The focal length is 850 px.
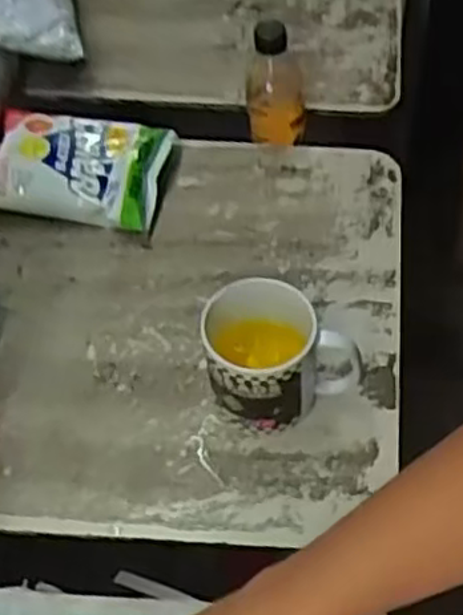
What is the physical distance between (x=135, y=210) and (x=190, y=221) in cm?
5.4

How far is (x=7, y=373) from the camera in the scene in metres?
0.716

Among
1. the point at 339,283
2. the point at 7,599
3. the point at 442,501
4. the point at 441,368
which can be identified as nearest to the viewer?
the point at 442,501

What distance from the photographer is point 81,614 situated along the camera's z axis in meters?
0.590

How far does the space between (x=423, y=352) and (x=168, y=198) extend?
0.934 meters

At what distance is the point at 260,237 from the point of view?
2.578 ft

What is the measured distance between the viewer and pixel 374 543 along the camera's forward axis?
38.6 centimetres

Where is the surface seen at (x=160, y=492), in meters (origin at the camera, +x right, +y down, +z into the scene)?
(-0.055, 0.142, 0.644)

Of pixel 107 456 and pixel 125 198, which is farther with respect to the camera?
pixel 125 198

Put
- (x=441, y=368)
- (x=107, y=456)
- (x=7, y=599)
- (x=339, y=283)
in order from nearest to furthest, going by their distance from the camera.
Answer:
1. (x=7, y=599)
2. (x=107, y=456)
3. (x=339, y=283)
4. (x=441, y=368)

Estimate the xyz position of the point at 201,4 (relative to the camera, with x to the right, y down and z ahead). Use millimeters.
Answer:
(-29, -327, 996)

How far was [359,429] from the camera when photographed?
664 mm

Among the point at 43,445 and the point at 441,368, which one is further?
the point at 441,368

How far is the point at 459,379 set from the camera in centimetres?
161.3

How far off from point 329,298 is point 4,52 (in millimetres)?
395

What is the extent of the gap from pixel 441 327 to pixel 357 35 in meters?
0.843

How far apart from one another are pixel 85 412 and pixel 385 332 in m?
0.258

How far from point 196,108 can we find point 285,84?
98 millimetres

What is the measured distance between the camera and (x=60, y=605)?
0.597 meters

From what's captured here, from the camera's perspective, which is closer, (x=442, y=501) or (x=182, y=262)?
(x=442, y=501)

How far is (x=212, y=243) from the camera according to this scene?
2.566ft

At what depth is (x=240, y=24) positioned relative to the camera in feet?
3.105

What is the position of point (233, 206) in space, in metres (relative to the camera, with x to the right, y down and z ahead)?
(0.003, -0.091, 0.806)
